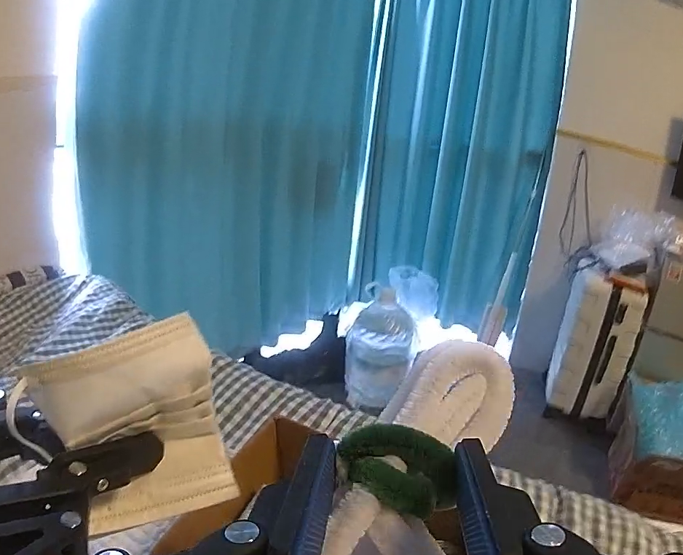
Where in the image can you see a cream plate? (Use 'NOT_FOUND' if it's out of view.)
NOT_FOUND
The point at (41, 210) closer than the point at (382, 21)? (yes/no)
yes
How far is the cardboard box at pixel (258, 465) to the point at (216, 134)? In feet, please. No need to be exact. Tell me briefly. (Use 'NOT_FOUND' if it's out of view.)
Estimated: 4 ft.
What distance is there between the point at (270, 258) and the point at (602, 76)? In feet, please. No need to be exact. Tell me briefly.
~5 ft
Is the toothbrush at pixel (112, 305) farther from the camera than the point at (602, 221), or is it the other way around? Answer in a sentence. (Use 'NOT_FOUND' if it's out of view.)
NOT_FOUND
